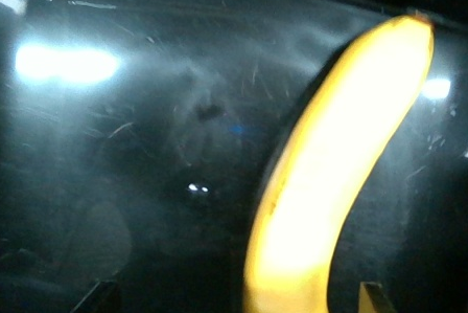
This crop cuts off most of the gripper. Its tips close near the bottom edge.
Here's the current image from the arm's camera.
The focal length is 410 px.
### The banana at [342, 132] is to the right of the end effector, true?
yes

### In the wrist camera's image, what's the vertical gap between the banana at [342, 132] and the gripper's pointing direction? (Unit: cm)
up: 7.0

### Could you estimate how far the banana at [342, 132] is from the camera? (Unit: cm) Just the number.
15.9

